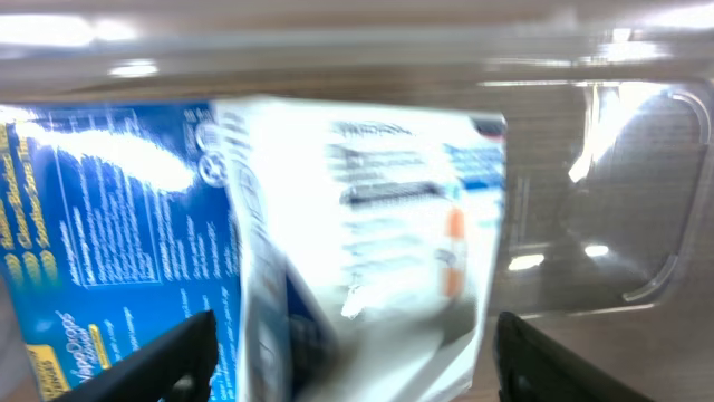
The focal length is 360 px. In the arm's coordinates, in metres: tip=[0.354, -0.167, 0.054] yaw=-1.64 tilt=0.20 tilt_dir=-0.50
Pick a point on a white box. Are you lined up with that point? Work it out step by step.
White box: at (368, 223)
Where the gripper would land: (351, 294)
Gap right in the image ≈ 0.006 m
Gap up in the image ≈ 0.021 m
Image right, in the arm's axes = (cos(yaw), sin(yaw)) = (cos(-1.64), sin(-1.64)) = (-0.069, -0.998)
Image up, in the arm's axes = (-sin(yaw), cos(yaw)) = (0.998, -0.069)
Move = gap right * image right + gap up * image up = 0.006 * (-0.069, -0.998) + 0.021 * (0.998, -0.069) = (0.021, -0.007) m
New position = tip + move = (0.354, -0.167) + (0.021, -0.007) = (0.375, -0.174) m
Length of the move = sqrt(0.021^2 + (-0.007)^2) = 0.022 m
Lined up (within 0.02 m)? 0.022 >= 0.02, so no
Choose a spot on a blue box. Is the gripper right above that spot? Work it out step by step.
Blue box: at (112, 223)
Where the gripper would land: (351, 294)
Gap right in the image ≈ -0.076 m
Gap up in the image ≈ 0.020 m
Image right, in the arm's axes = (cos(yaw), sin(yaw)) = (cos(-1.64), sin(-1.64)) = (-0.069, -0.998)
Image up, in the arm's axes = (-sin(yaw), cos(yaw)) = (0.998, -0.069)
Move = gap right * image right + gap up * image up = -0.076 * (-0.069, -0.998) + 0.020 * (0.998, -0.069) = (0.025, 0.074) m
New position = tip + move = (0.354, -0.167) + (0.025, 0.074) = (0.379, -0.093) m
Length of the move = sqrt(0.025^2 + 0.074^2) = 0.078 m
Lined up (within 0.02 m)? 0.078 >= 0.02, so no
